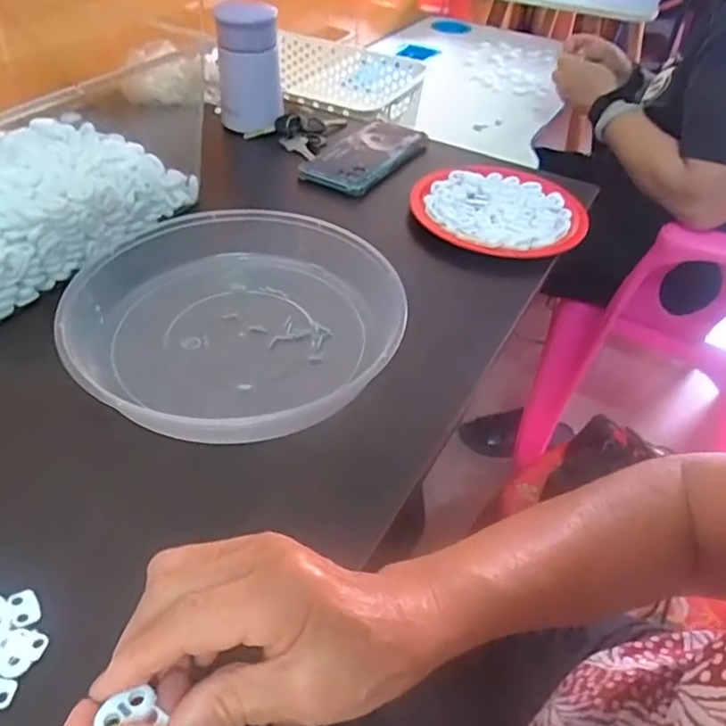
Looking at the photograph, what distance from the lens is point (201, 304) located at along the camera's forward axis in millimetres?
490

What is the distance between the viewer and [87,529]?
43.7 cm

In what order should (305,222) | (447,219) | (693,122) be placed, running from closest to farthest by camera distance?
(305,222) → (447,219) → (693,122)

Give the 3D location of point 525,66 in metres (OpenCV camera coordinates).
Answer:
(0.335, -0.611, 1.292)

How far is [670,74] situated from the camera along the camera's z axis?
995mm

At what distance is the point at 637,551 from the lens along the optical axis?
12.67 inches

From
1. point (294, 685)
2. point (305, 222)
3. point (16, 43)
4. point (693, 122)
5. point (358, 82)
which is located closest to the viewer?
point (294, 685)

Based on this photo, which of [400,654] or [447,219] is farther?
[447,219]

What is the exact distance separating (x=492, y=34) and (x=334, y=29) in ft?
1.22

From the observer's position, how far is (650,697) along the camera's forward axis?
0.33m

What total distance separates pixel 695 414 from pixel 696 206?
69.1 centimetres

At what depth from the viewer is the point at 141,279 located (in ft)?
1.56

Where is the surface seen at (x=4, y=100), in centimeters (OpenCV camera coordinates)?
(-39.9, -29.2, 69.7)

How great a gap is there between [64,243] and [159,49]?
41.2 centimetres

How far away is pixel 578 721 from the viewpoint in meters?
0.35

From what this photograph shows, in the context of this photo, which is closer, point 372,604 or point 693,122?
point 372,604

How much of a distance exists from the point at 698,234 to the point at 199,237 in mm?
704

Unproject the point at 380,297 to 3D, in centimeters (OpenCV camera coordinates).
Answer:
(1.3, -5.0, 47.5)

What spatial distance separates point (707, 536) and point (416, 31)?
1366mm

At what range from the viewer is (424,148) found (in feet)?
2.37

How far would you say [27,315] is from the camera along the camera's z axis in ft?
1.61

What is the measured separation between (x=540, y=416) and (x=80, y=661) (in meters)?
1.02

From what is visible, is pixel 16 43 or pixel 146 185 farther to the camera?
pixel 16 43
